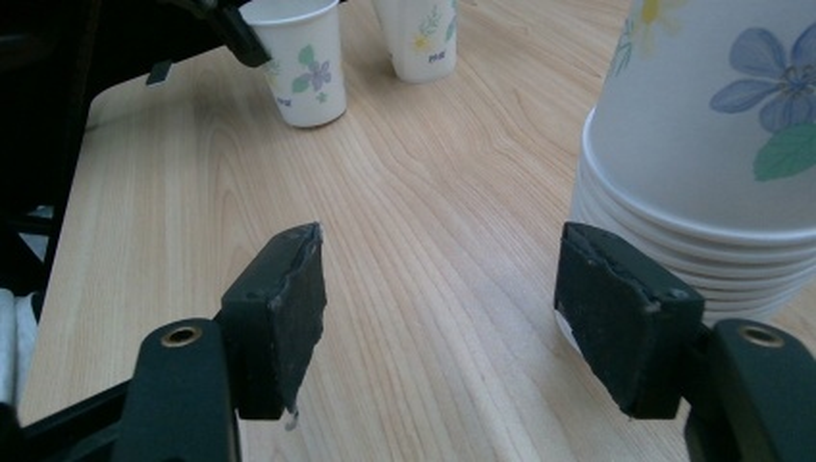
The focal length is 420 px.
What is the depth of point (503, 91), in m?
0.320
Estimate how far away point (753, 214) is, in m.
0.095
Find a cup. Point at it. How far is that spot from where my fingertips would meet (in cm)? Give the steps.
Where the fingertips would meet: at (440, 255), depth ≈ 11.2 cm
Cup: at (418, 22), depth ≈ 30.5 cm
Ahead = object depth - fingertip depth = 30.5 - 11.2 = 19.3 cm
Right of the fingertips ≈ -0.1 cm
Down from the fingertips ≈ -15.9 cm
Straight-line distance = √(ahead² + right² + down²) = √(19.3² + (-0.1)² + (-15.9)²) = 25.0 cm
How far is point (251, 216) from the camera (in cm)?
27.8
